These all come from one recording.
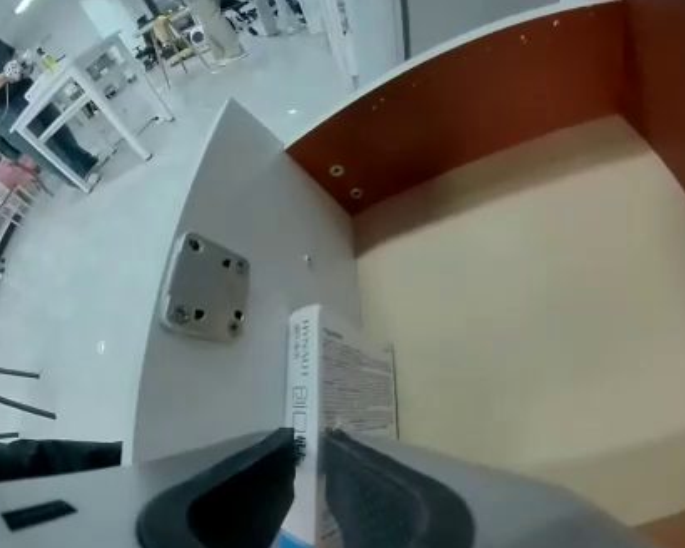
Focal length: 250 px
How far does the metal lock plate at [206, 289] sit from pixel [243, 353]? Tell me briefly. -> About 3.2 cm, straight-line.
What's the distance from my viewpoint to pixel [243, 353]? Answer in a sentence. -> It's 9.9 cm away.
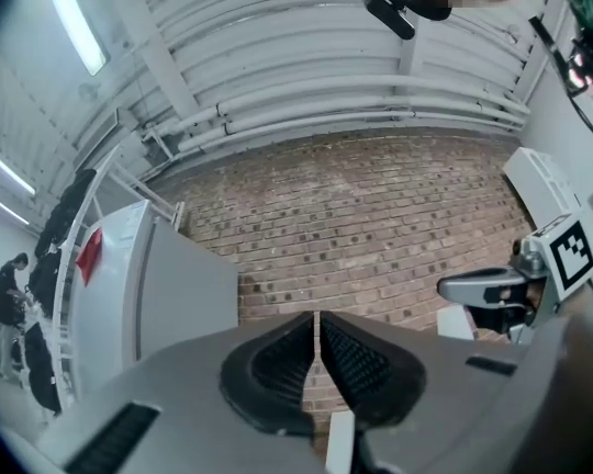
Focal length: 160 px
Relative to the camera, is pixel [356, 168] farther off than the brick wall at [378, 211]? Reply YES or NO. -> YES.
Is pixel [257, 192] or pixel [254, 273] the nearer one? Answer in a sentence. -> It's pixel [254, 273].
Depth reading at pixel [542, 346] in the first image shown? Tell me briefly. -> 13.6 cm.
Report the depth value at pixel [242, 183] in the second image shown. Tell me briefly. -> About 117.9 cm from the camera.
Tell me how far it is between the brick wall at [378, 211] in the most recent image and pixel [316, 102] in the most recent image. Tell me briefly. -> Approximately 90.8 cm.
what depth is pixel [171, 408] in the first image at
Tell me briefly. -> Around 6.6 cm.
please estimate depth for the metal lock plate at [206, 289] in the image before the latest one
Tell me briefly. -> Roughly 9.1 cm from the viewpoint.
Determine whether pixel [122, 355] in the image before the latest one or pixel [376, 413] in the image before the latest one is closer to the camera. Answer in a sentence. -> The nearer one is pixel [376, 413] in the image before the latest one.
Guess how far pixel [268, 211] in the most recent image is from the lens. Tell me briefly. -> Roughly 102.7 cm from the viewpoint.
